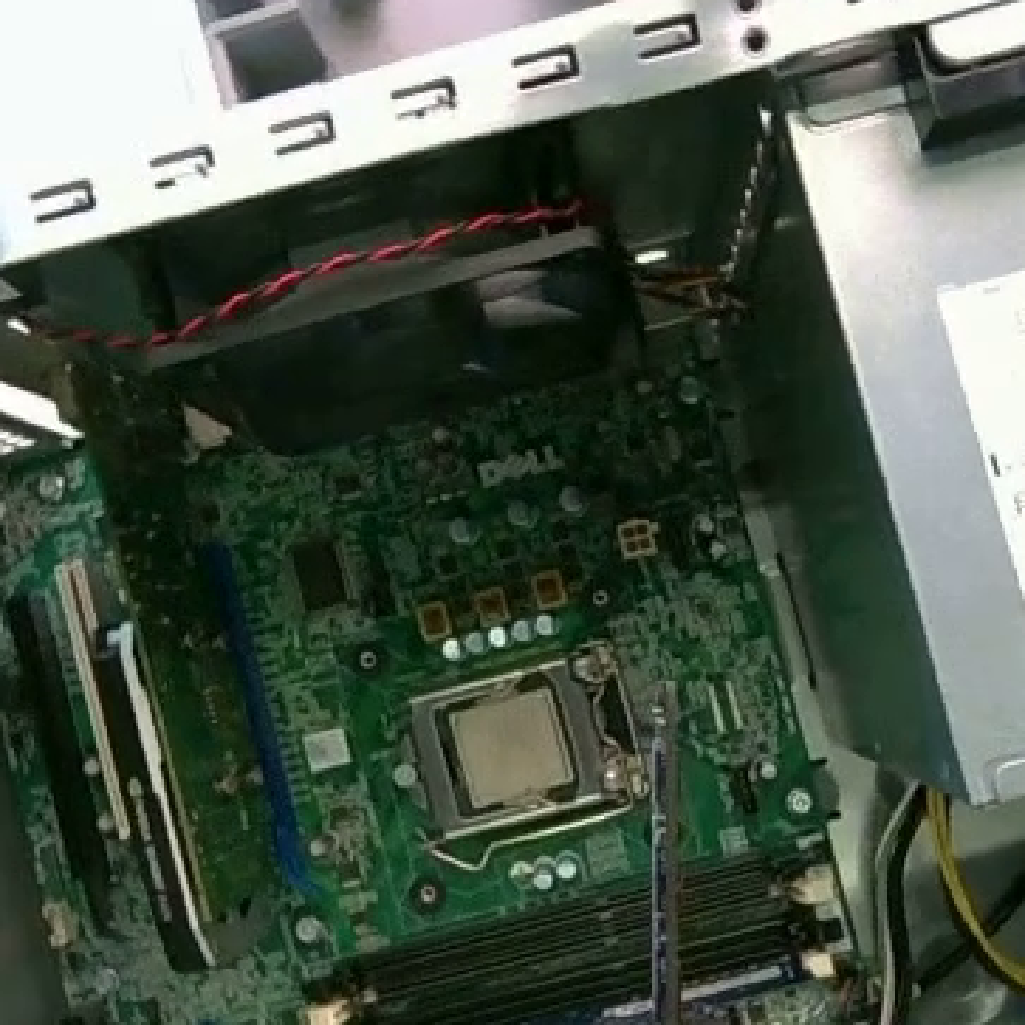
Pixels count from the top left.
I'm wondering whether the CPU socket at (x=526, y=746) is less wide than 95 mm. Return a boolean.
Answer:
True
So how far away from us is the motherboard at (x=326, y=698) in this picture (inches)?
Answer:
About 13.8 in.
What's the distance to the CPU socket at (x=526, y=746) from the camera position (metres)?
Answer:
About 0.342 m.
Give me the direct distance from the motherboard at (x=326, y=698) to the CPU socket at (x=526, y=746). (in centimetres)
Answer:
About 6.5 cm.
